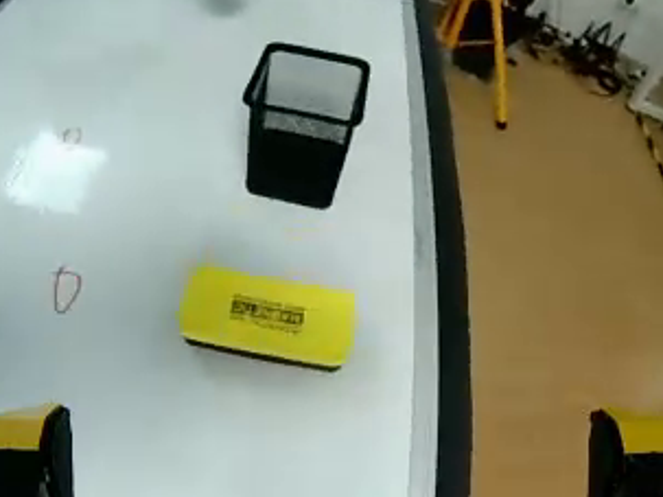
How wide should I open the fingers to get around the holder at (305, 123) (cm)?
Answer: 6.9 centimeters
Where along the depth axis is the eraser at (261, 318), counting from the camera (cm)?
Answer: 27.9 centimeters
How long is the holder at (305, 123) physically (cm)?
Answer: 11.9 centimeters
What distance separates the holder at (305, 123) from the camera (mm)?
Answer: 296 millimeters
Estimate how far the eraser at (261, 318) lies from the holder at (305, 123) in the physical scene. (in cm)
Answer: 12.7 centimeters
